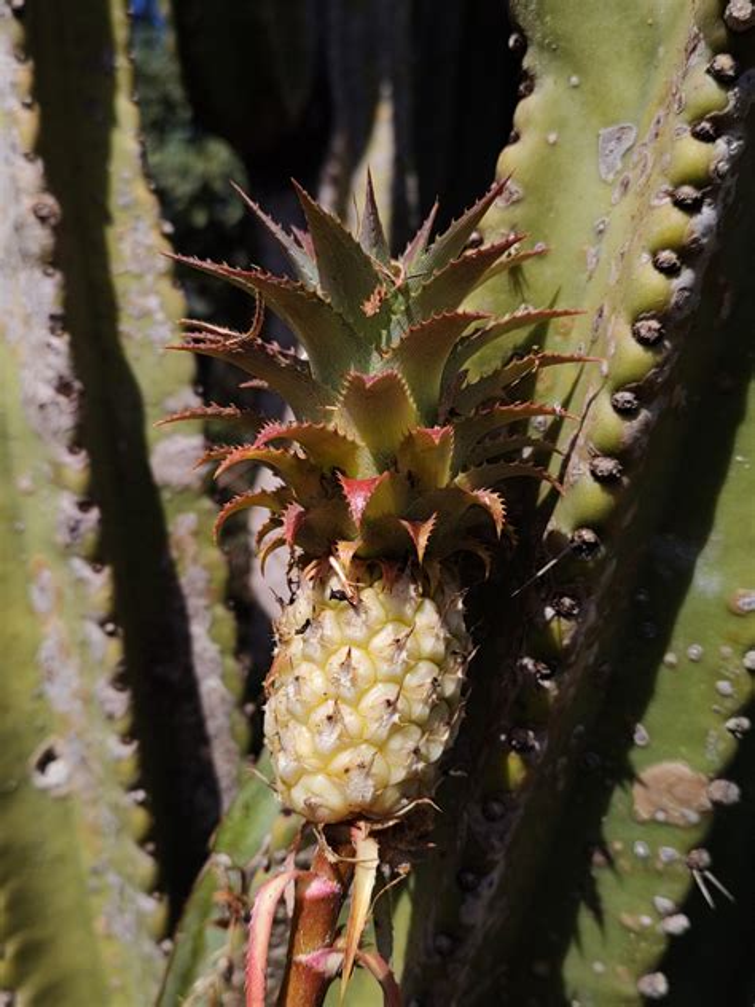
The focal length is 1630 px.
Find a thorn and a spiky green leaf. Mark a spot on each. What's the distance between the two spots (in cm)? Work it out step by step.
Thorn: pixel (542, 571), depth: about 50.3 cm
Spiky green leaf: pixel (298, 317), depth: about 48.1 cm
Difference in the image plane: about 10.6 cm
Depth difference = 50.3 - 48.1 = 2.2 cm
Total distance = sqrt(difference in the image plane^2 + depth difference^2) = sqrt(10.6^2 + 2.2^2) = 10.8 cm
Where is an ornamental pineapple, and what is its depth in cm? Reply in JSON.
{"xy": [376, 491], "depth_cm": 46.5}
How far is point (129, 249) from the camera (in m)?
0.715
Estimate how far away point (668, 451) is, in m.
0.526
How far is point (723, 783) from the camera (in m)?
0.542
